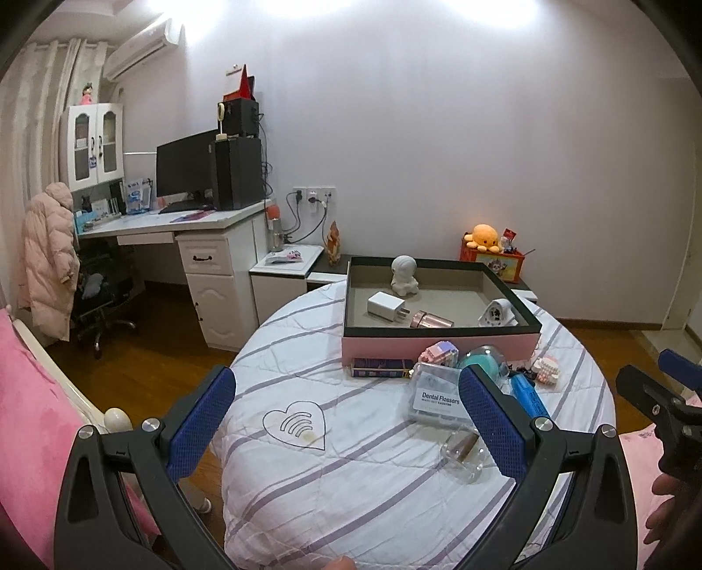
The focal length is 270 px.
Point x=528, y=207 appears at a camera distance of 1.27 m.
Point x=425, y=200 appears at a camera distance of 1.38 m.
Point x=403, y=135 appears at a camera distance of 1.24 m.
